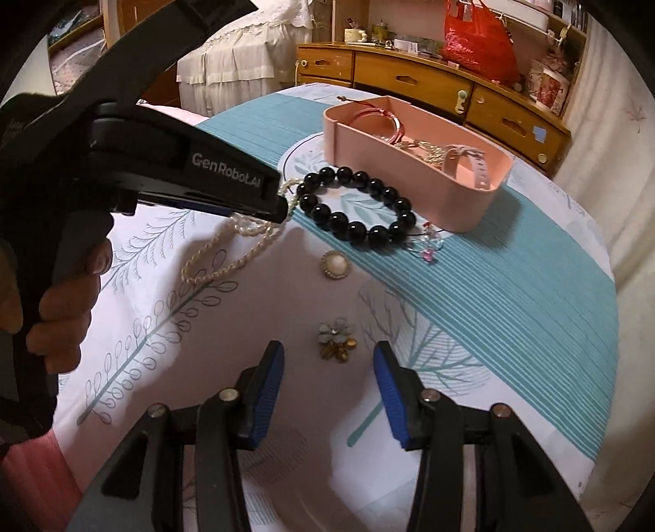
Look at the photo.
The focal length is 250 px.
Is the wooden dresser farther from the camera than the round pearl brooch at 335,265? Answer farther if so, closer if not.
Farther
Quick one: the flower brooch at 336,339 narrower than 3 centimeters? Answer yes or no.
Yes
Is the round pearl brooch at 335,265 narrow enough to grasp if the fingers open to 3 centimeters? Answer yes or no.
Yes
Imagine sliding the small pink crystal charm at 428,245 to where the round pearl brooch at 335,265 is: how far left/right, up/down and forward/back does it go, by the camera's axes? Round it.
7 centimeters left / 2 centimeters down / 1 centimeter back
